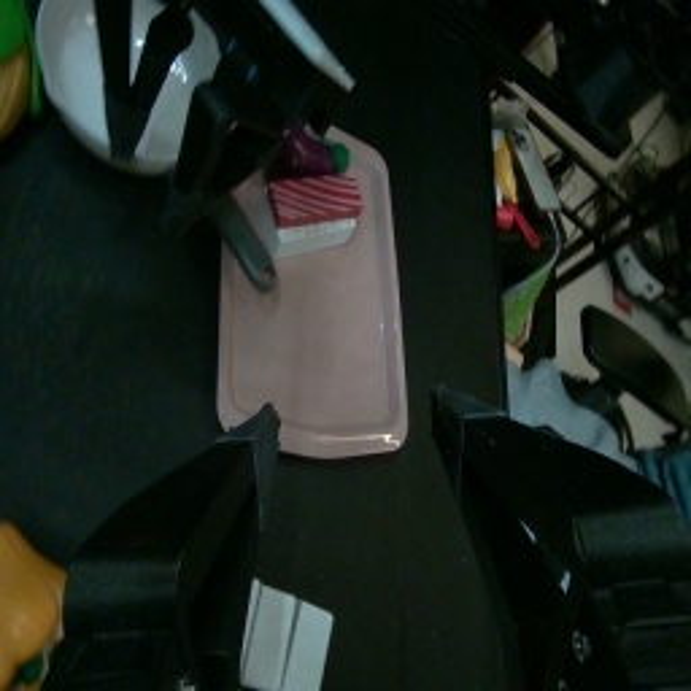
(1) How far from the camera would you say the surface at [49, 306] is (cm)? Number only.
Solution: 25.6
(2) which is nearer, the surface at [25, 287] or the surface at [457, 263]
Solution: surface at [25, 287]
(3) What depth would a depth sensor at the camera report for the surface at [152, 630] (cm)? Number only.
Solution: 7.0
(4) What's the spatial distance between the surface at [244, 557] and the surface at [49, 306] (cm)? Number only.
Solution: 21.7
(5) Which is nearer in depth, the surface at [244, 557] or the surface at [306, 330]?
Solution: surface at [244, 557]
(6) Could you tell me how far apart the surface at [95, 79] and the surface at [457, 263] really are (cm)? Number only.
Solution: 34.0
